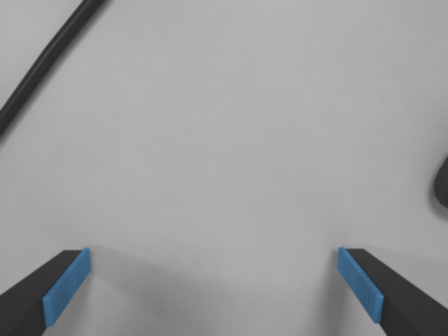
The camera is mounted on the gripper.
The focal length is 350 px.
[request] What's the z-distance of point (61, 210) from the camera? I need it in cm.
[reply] That's 12.0 cm.
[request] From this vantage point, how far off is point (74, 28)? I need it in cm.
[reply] Somewhere near 10.3 cm.
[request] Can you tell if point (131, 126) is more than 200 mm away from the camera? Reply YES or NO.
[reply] NO
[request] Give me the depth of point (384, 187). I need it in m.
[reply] About 0.121 m from the camera.
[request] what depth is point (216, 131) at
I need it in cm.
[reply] It's 11.5 cm away.
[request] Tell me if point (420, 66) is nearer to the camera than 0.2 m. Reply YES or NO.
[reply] YES
